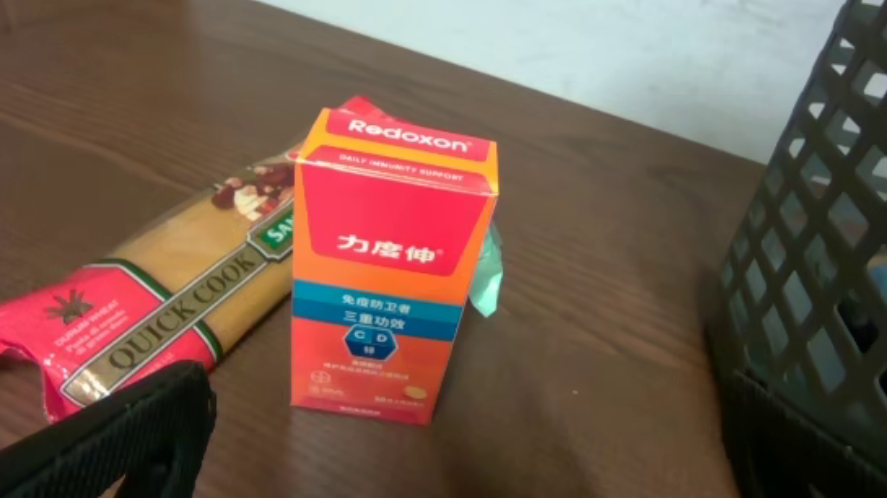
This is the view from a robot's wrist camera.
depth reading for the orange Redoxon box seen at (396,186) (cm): 17.6
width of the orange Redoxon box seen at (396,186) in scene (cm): 6.7
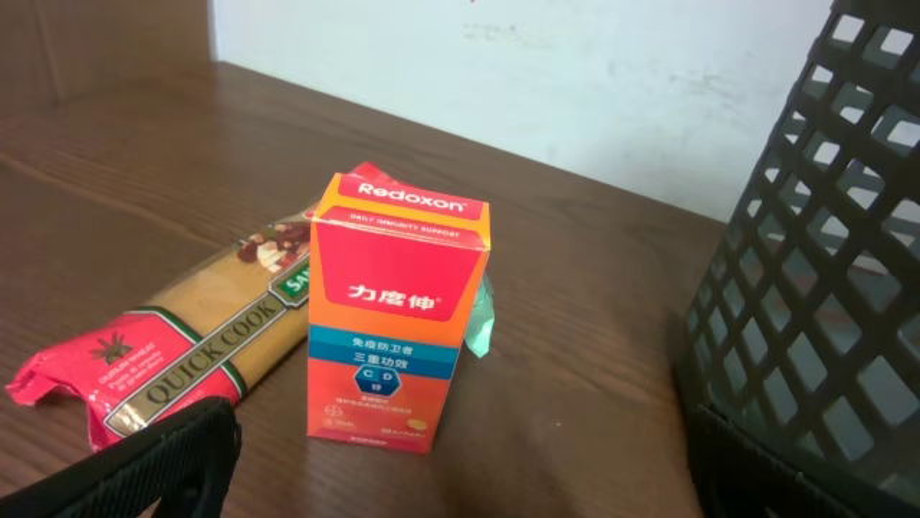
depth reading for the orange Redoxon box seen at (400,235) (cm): 17.5
